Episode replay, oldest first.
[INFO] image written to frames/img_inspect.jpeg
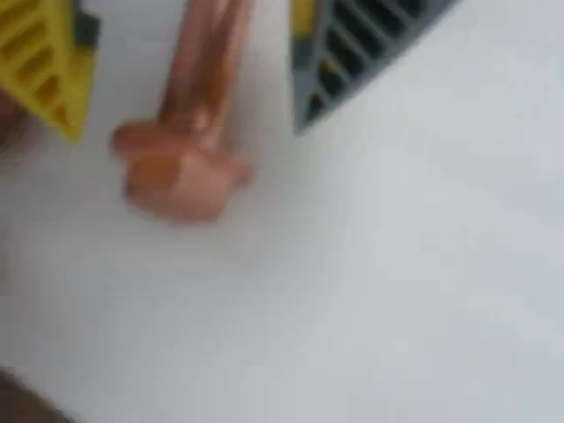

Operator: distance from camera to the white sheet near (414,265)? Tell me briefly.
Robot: Looks like 0.136m.
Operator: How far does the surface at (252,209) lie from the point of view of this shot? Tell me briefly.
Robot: Depth: 0.130m.
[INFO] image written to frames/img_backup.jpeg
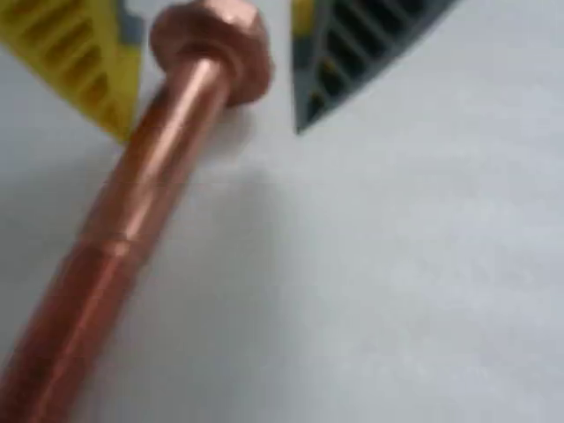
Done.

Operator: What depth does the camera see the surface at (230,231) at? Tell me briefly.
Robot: 0.145m from the camera.
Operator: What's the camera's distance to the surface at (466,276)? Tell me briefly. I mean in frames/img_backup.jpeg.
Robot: Around 0.155m.
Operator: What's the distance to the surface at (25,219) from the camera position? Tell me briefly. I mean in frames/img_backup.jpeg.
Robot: 0.142m from the camera.
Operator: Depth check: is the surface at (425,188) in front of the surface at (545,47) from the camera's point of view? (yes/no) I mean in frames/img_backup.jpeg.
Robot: No
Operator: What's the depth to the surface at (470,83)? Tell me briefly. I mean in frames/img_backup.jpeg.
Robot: Approximately 0.118m.
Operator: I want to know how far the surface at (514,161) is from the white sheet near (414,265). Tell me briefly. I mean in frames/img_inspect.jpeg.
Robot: Looks like 0.047m.
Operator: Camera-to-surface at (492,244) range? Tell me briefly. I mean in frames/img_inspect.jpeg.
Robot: Depth: 0.137m.
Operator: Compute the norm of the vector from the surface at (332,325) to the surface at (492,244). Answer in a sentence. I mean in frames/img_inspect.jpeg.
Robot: My estimate is 0.061m.
